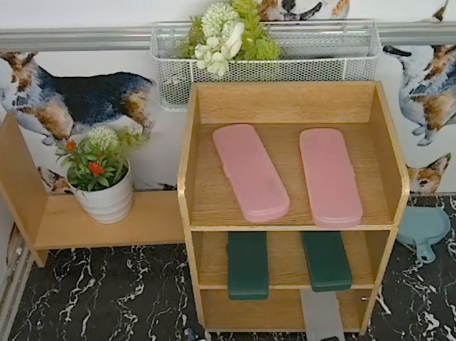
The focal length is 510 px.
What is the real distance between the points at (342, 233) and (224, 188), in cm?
25.5
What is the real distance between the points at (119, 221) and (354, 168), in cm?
53.6
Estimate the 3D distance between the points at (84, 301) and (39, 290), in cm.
10.5
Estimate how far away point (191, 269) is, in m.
0.84
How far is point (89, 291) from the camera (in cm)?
108.0
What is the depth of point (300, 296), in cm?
101.9
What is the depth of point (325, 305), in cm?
100.7
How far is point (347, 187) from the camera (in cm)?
78.9
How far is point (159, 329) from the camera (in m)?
1.02
